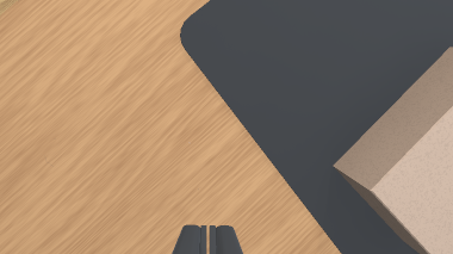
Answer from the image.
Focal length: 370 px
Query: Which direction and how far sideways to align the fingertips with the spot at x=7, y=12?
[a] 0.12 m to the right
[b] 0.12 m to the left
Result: [b]
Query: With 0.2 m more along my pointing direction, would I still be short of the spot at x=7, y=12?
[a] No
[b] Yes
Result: [a]
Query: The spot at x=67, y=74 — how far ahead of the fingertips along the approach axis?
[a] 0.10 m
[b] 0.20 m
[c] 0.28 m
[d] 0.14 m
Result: [a]
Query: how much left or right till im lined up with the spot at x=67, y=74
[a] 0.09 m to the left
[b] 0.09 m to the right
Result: [a]
